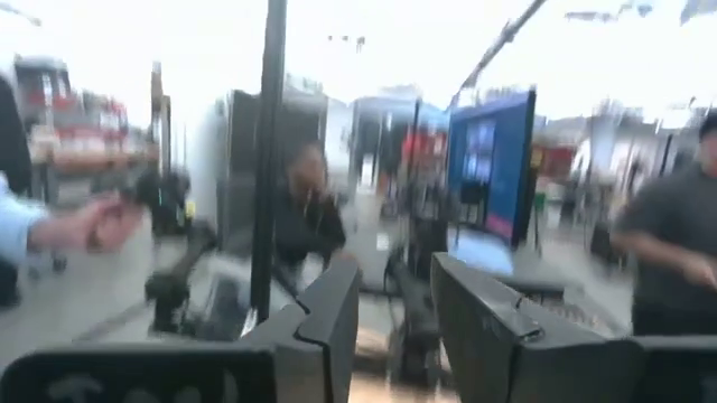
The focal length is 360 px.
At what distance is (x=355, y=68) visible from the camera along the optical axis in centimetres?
314.9

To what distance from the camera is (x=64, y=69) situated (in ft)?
8.563

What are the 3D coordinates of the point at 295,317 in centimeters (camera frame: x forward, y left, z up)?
(6.7, 1.2, -2.1)

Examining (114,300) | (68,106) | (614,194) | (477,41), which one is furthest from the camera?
(614,194)

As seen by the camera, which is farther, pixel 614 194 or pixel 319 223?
pixel 614 194

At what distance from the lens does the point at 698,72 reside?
3.154 metres

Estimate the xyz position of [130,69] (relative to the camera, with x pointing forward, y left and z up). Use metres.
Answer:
(2.780, 1.765, 1.030)

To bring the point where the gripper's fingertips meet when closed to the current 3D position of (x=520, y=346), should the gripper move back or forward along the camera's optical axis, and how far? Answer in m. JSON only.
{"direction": "back", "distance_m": 0.052}

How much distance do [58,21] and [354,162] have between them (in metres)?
2.415

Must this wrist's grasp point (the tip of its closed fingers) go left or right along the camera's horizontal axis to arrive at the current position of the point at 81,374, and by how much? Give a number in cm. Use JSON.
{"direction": "left", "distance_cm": 3.8}

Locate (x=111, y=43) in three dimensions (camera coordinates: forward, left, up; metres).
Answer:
(2.711, 1.867, 1.208)

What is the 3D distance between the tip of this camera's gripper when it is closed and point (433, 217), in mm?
579

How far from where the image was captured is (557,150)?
3644 mm

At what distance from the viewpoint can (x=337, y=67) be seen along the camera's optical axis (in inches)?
123.97

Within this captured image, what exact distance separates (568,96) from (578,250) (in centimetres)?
149.2

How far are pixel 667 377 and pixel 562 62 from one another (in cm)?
393.2

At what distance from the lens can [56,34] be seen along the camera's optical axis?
8.473 ft

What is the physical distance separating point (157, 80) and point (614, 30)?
3897 mm

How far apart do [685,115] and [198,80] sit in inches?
164.98

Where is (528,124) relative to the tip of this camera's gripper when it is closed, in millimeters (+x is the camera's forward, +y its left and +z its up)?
(908, -466, 239)

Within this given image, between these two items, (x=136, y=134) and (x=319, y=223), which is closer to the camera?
(x=319, y=223)

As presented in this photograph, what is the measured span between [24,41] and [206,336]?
2.980 metres

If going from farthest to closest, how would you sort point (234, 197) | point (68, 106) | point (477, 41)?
1. point (477, 41)
2. point (68, 106)
3. point (234, 197)

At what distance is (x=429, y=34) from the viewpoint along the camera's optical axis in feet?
10.053

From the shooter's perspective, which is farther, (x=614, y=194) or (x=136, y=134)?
(x=614, y=194)

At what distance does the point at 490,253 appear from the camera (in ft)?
3.812

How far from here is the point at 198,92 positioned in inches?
112.03
